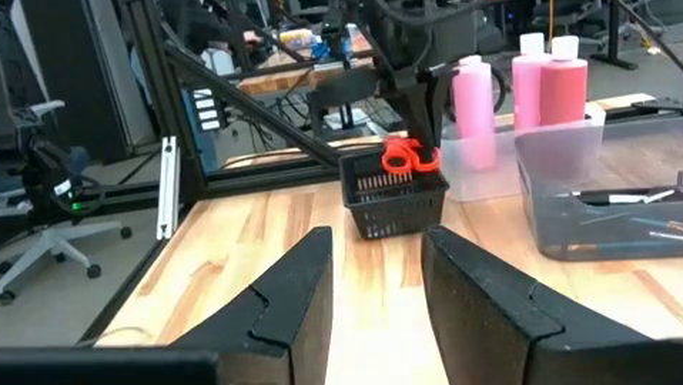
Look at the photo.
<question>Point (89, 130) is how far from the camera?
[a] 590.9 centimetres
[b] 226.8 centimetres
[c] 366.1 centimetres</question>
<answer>[c] 366.1 centimetres</answer>
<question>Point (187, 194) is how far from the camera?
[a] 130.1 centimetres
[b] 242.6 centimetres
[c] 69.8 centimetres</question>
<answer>[c] 69.8 centimetres</answer>
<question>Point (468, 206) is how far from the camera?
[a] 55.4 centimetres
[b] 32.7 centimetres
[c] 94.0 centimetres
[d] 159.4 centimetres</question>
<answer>[a] 55.4 centimetres</answer>
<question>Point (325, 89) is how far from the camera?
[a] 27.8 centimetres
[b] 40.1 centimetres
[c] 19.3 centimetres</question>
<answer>[b] 40.1 centimetres</answer>
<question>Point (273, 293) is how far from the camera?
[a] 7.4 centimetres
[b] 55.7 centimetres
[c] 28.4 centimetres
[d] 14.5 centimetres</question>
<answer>[a] 7.4 centimetres</answer>
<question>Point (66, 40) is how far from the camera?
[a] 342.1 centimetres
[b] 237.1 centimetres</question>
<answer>[a] 342.1 centimetres</answer>
